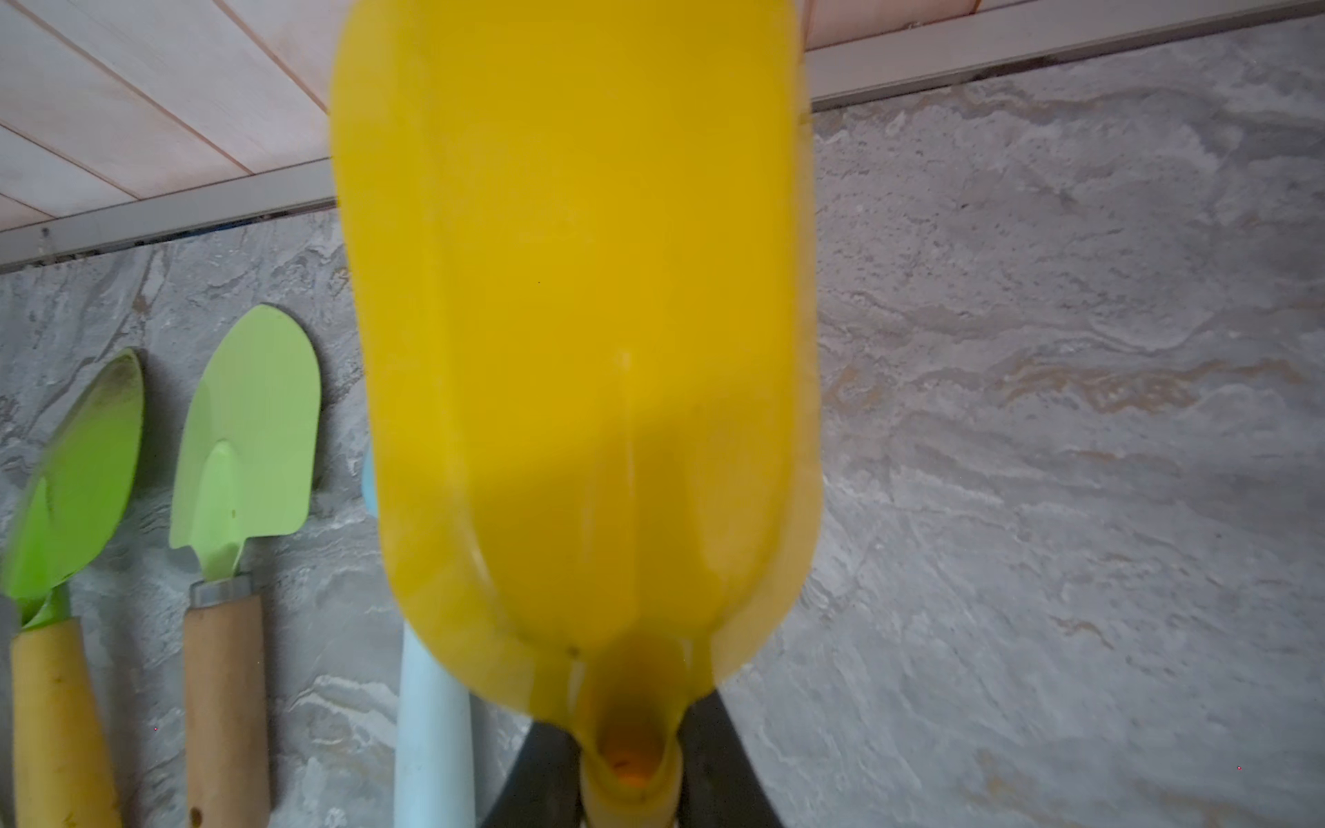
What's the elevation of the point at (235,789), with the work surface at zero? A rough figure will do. about 16 mm
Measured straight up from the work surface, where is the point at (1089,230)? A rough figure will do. about 0 mm
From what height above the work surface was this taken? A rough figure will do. about 162 mm
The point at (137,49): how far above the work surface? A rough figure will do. about 43 mm
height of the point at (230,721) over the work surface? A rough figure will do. about 18 mm
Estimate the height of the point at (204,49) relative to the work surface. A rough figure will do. about 36 mm
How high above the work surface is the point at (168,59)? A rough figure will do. about 37 mm
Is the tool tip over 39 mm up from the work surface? yes
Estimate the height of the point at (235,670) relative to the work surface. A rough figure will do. about 17 mm
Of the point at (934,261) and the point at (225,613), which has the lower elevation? the point at (934,261)
